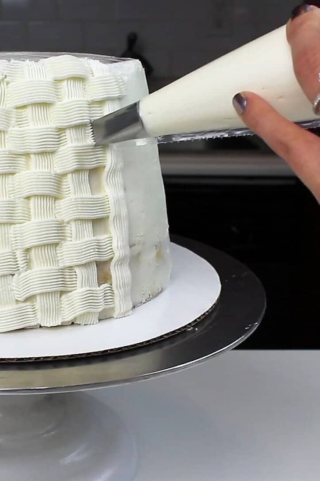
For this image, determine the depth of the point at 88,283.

746 millimetres

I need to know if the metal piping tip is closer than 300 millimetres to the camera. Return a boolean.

false

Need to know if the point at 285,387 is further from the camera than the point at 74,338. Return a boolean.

true

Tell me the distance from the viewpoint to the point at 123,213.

755 millimetres

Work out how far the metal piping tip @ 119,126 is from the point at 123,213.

74 millimetres

